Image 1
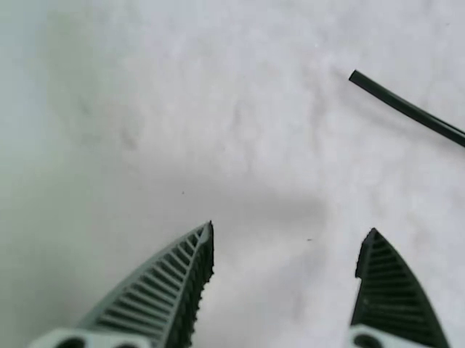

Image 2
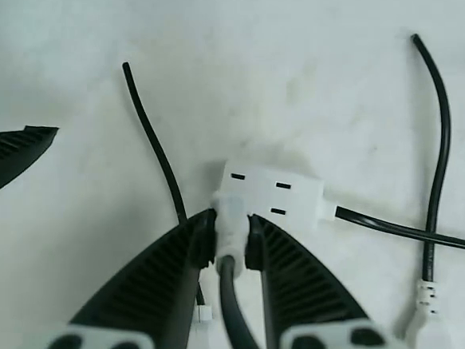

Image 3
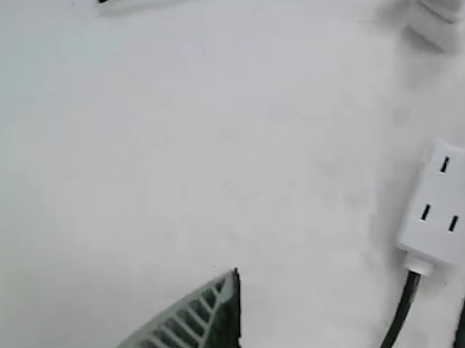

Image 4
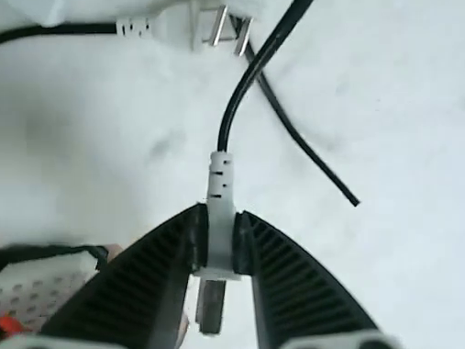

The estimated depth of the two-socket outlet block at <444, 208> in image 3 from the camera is 20.3 centimeters.
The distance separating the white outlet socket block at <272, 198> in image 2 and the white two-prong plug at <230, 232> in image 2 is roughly 6.4 centimeters.
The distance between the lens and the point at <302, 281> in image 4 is 9.8 centimeters.
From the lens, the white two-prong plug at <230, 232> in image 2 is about 12.2 centimeters away.
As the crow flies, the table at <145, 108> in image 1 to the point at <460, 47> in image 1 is 11.9 centimeters.
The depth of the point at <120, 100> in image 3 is 24.2 centimeters.
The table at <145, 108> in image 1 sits 13.6 centimeters from the camera.
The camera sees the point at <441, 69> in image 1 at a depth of 11.8 centimeters.
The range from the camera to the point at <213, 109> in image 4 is 20.7 centimeters.
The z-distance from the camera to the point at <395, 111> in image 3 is 21.2 centimeters.
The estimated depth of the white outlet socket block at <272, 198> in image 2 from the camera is 18.1 centimeters.
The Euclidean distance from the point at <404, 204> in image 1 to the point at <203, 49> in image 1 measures 9.8 centimeters.
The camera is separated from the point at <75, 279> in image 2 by 19.5 centimeters.
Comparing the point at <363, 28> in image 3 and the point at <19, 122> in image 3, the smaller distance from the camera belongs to the point at <363, 28> in image 3.
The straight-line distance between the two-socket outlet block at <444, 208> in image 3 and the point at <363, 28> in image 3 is 8.4 centimeters.
